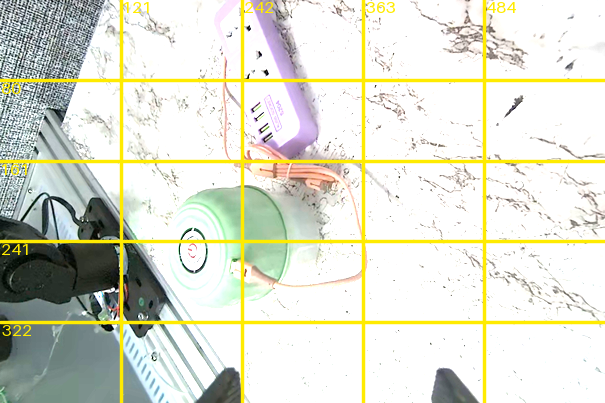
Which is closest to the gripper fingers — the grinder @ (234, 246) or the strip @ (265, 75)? The grinder
